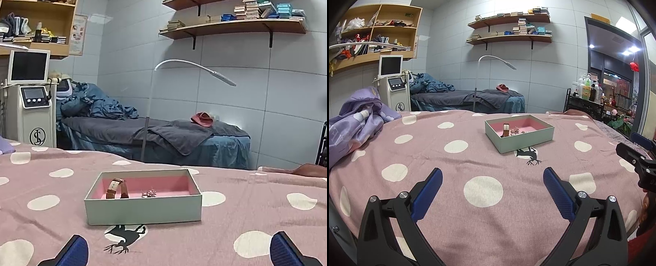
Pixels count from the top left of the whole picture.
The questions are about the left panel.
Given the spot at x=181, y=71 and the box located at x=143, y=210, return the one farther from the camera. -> The spot at x=181, y=71.
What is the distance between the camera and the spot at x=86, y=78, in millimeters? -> About 2988 mm.
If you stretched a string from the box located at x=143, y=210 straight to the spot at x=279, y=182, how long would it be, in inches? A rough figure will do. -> About 14 in.
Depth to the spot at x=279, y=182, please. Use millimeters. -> About 506 mm.
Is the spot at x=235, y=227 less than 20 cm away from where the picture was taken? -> No.
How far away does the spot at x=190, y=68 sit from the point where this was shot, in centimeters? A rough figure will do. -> About 192 cm.
